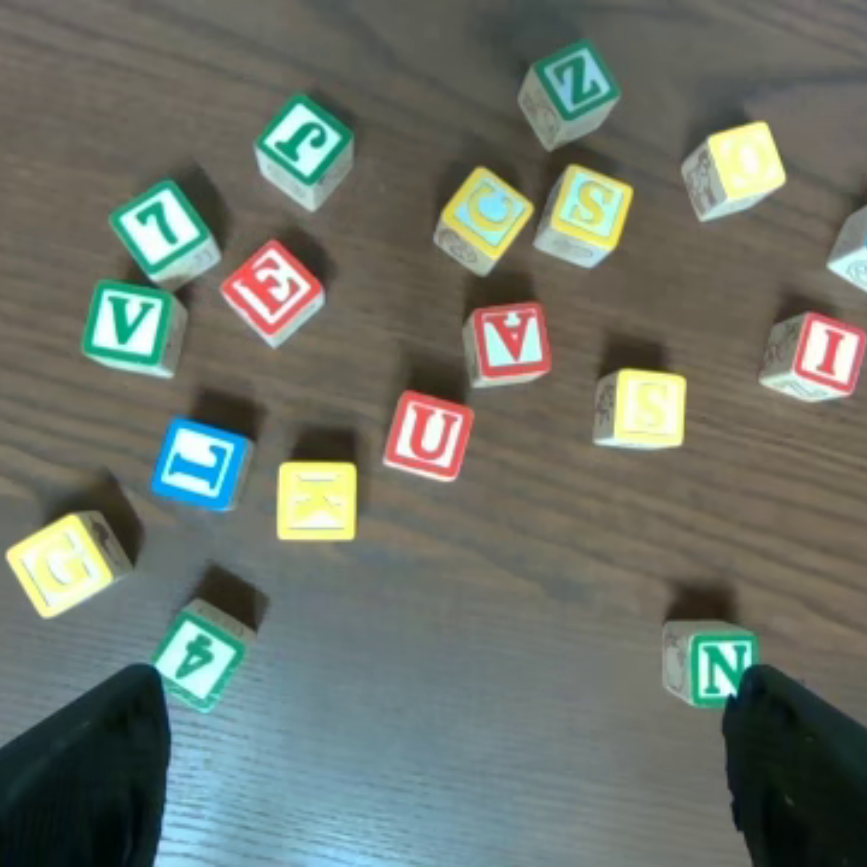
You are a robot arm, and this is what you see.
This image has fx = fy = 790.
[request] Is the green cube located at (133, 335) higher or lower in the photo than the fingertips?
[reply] higher
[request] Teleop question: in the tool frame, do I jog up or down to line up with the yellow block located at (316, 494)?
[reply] down
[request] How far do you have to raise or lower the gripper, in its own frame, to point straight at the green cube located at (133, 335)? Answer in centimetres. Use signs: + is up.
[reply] -2.7
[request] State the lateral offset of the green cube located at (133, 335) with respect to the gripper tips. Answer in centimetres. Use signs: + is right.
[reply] -12.0
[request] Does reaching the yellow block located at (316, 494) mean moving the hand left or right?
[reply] left
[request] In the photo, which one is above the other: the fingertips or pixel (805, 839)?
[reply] the fingertips
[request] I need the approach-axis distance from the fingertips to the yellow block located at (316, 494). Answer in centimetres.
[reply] 19.5
